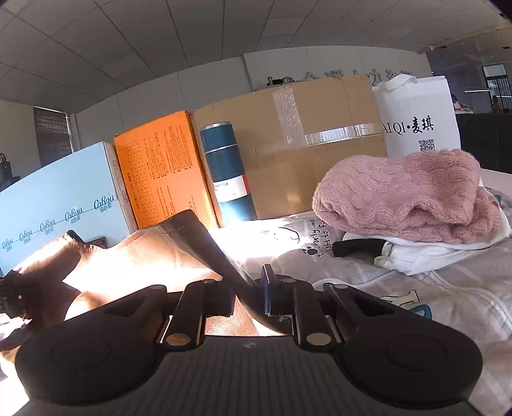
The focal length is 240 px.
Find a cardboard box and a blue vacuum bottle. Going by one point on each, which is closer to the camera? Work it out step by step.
Cardboard box: at (159, 156), depth ≈ 48.6 cm
Blue vacuum bottle: at (233, 197), depth ≈ 42.7 cm
Compare the depths: 42.7 < 48.6
Answer: blue vacuum bottle
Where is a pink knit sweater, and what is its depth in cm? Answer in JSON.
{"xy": [427, 197], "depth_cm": 18.2}
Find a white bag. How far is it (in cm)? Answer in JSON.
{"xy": [416, 108], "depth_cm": 41.4}
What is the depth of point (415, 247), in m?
0.19
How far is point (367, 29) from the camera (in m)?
2.68
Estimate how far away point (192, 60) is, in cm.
320.5
